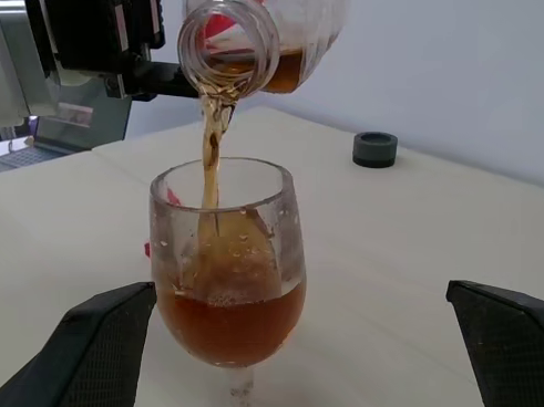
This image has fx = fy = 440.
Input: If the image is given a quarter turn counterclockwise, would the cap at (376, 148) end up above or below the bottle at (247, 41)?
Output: above
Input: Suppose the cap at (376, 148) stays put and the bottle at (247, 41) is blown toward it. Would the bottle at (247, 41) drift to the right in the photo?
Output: yes
